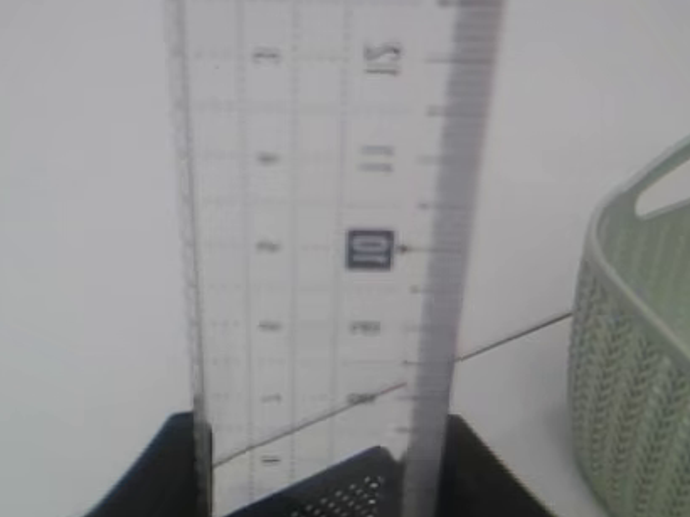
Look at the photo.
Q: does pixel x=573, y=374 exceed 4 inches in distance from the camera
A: yes
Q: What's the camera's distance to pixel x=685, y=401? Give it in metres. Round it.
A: 0.21 metres.
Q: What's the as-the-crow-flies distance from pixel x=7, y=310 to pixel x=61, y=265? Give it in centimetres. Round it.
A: Just about 3 centimetres.
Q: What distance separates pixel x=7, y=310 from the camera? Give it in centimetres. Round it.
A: The camera is 34 centimetres from pixel x=7, y=310.
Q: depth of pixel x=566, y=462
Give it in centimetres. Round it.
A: Pixel x=566, y=462 sits about 29 centimetres away.
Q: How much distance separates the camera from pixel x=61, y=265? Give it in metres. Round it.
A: Approximately 0.36 metres.
